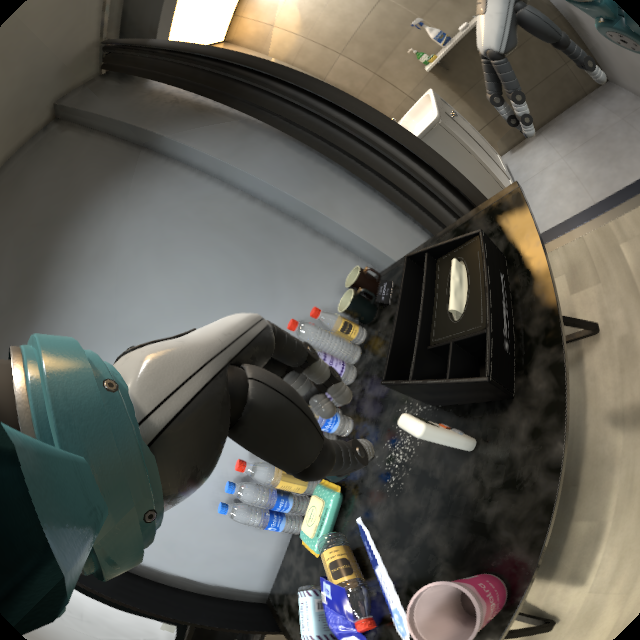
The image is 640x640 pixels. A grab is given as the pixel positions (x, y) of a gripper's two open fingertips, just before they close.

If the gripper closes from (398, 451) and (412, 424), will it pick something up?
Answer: No

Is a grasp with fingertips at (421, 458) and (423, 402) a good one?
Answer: Yes

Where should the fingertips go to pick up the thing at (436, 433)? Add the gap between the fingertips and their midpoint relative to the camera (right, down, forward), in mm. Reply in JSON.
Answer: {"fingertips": [[417, 443], [431, 414]], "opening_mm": 43, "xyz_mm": [135, 140, 298]}

